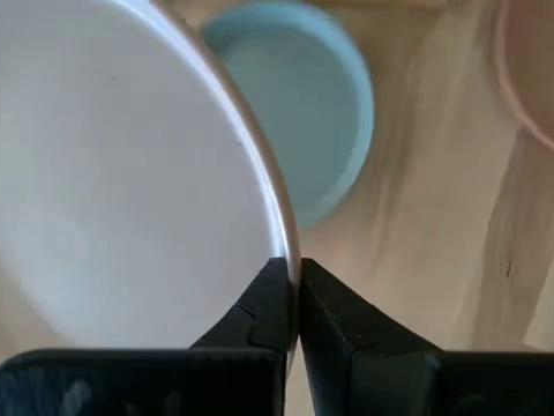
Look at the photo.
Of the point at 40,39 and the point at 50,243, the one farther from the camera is the point at 50,243.
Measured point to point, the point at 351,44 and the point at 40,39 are 21.5 cm apart.
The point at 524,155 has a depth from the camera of 26.1 cm.
